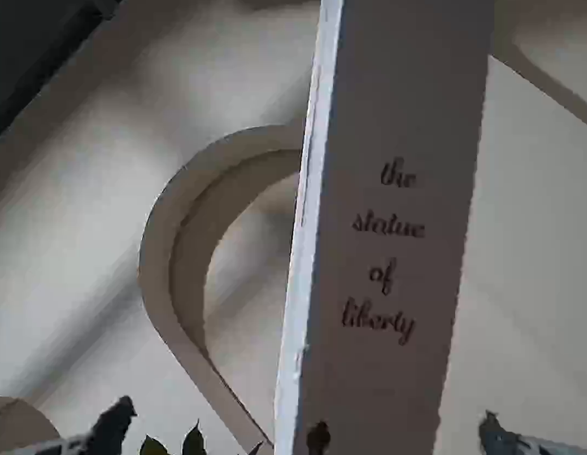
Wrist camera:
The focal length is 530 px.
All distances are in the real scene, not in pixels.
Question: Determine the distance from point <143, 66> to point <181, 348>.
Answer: approx. 1.04 m

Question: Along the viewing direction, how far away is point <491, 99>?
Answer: approx. 1.48 m

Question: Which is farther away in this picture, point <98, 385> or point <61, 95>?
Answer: point <61, 95>

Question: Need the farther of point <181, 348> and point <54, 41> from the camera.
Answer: point <54, 41>

